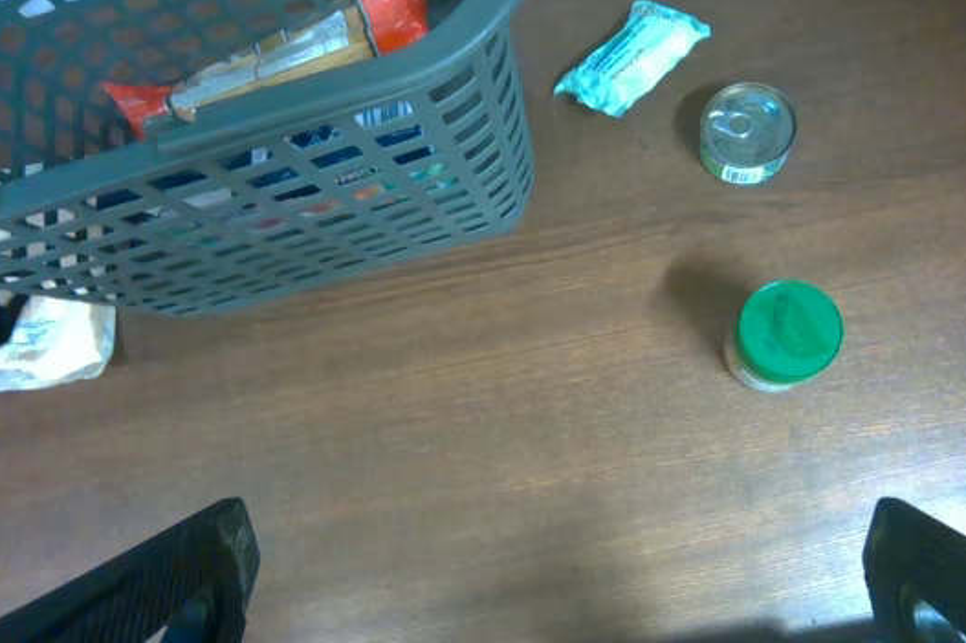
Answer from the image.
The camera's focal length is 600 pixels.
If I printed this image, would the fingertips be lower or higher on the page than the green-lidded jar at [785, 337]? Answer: Lower.
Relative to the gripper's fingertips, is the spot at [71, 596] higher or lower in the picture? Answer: Lower.
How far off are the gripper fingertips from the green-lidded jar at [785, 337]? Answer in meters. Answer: 0.323 m.
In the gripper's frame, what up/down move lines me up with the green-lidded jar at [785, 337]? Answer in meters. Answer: 0.103 m down.
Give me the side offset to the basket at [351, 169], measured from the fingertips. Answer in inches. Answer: 4.5 in left.
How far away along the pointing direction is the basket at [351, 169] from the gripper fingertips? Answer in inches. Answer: 9.6 in.
